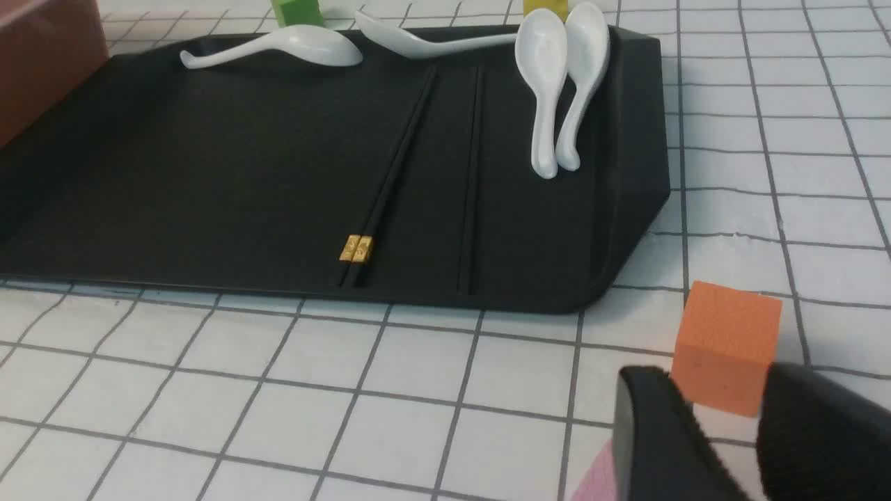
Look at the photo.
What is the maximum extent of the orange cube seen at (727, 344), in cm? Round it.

approximately 5 centimeters

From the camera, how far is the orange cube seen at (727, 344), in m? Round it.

approximately 0.23 meters

